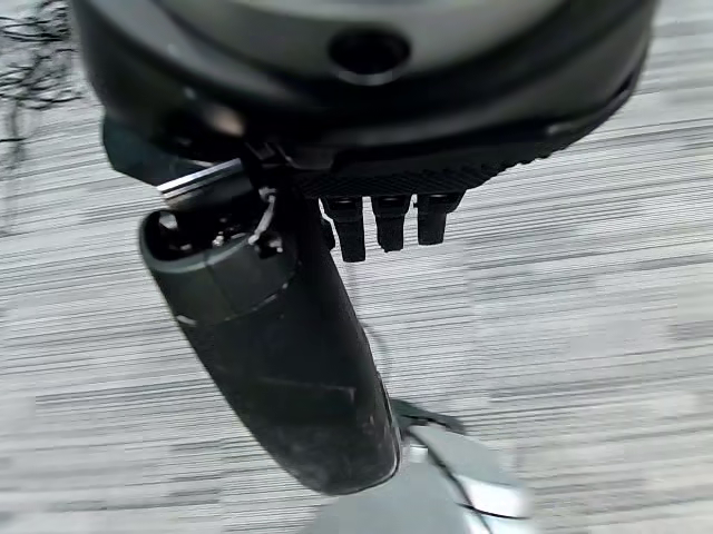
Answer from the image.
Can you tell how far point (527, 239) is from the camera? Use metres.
0.627 metres
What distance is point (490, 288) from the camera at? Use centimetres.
61.8 centimetres
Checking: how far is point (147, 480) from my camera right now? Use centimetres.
61.7 centimetres
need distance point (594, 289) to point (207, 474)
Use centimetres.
75.9 centimetres
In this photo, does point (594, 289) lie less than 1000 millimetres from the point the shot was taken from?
yes
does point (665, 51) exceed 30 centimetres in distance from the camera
yes
